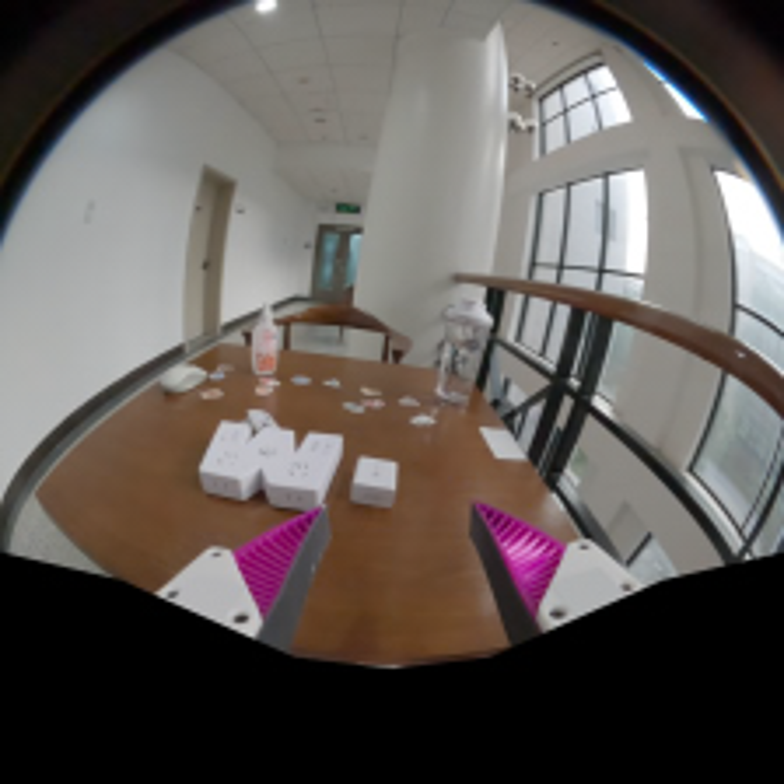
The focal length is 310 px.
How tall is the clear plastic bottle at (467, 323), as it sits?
19.7 centimetres
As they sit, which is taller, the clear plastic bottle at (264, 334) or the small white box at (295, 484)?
The clear plastic bottle
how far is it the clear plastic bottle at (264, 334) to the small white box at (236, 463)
34.5 centimetres
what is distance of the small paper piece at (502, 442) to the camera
48.4 centimetres
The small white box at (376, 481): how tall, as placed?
2.9 centimetres
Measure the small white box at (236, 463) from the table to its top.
3.5 centimetres
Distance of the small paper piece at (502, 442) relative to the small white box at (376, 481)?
26.6 centimetres
